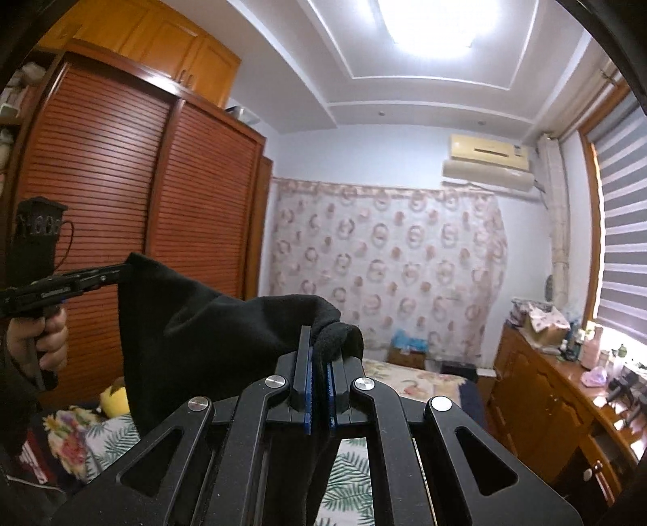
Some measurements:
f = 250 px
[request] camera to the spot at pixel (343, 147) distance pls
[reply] 232 cm
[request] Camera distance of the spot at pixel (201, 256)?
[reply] 125 cm
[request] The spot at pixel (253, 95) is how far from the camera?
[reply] 182 cm
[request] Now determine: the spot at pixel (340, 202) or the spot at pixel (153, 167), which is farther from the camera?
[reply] the spot at pixel (340, 202)
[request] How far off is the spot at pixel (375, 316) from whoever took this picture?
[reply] 224 cm
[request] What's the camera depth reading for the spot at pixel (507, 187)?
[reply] 170 cm
